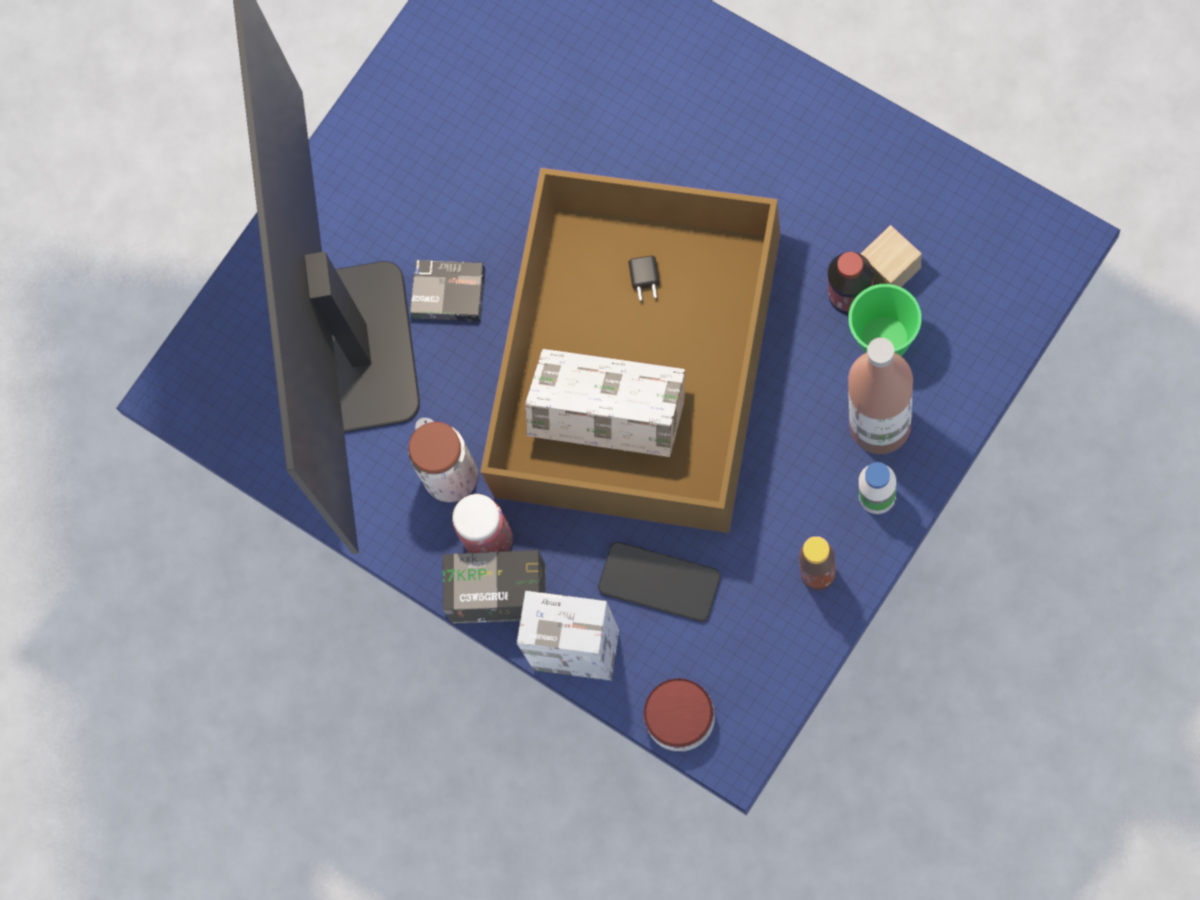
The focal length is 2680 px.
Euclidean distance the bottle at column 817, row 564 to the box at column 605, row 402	0.34 m
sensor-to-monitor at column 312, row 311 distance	3.17 m
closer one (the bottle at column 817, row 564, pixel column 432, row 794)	the bottle at column 817, row 564
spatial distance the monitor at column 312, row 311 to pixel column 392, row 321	0.27 m
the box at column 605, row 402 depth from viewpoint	3.29 m
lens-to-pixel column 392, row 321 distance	3.43 m
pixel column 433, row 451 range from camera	3.24 m
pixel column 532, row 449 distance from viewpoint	3.37 m
